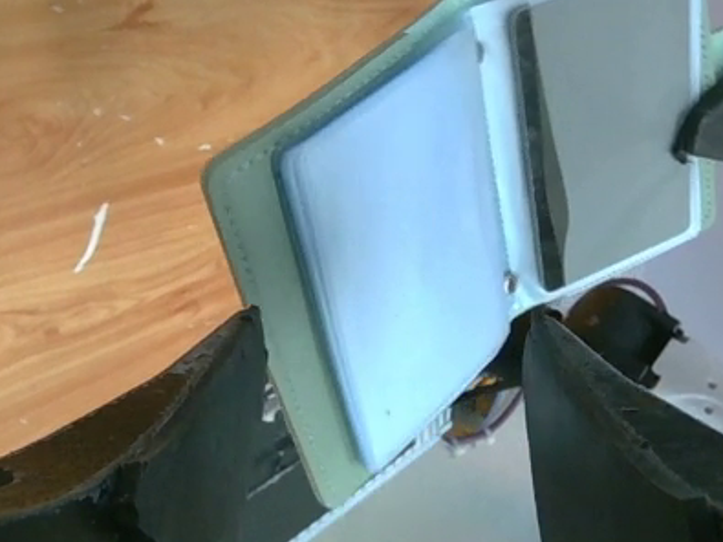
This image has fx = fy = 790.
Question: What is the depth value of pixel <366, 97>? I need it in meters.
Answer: Along the camera's viewing axis, pixel <366, 97> is 0.162 m out.

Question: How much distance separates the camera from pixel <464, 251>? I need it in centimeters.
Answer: The camera is separated from pixel <464, 251> by 20.1 cm.

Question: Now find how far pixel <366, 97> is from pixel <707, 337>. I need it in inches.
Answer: Straight-line distance, pixel <707, 337> to pixel <366, 97>: 29.5 in.

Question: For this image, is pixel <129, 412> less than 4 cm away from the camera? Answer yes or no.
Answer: No.

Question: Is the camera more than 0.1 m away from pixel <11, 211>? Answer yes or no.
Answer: Yes.

